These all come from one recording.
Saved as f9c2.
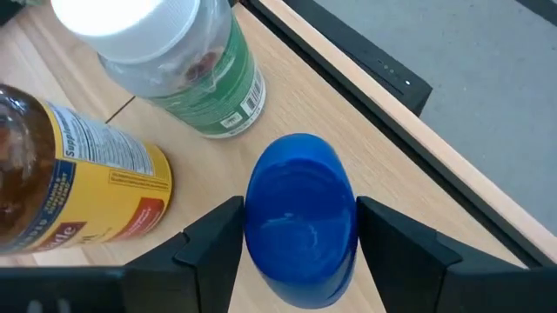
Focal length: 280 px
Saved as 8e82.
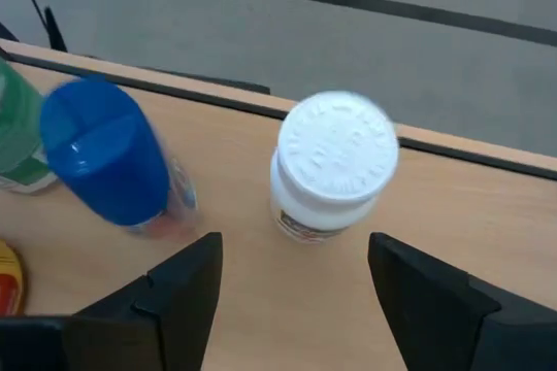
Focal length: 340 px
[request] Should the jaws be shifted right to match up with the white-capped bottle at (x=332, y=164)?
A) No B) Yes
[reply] B
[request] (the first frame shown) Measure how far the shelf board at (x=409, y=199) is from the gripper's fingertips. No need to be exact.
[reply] 4 in
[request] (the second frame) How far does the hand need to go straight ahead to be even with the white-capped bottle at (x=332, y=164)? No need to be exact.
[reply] 1 in
